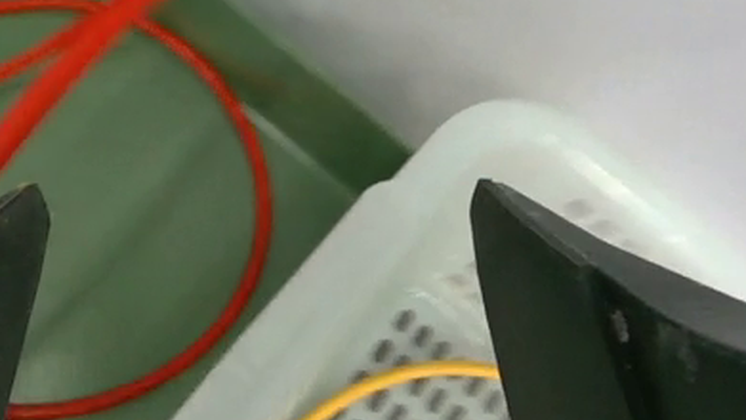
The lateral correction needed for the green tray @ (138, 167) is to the left.
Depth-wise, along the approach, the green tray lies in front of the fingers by 10 centimetres.
